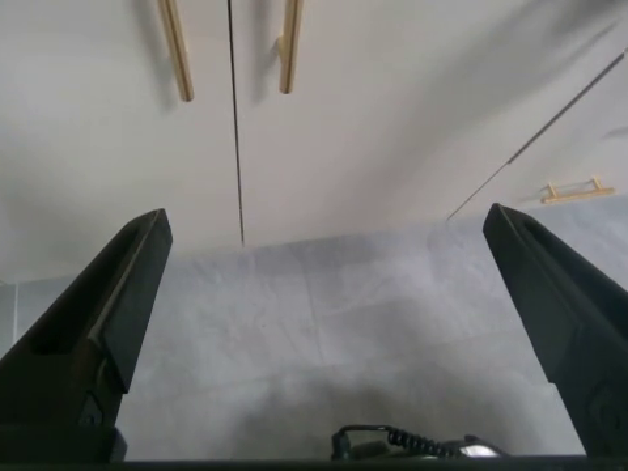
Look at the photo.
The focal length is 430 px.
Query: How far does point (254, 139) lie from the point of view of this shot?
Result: about 46.1 cm
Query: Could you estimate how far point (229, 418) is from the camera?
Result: about 76.0 cm
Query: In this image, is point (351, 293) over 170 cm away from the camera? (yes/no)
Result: no
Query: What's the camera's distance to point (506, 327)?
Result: about 90.0 cm
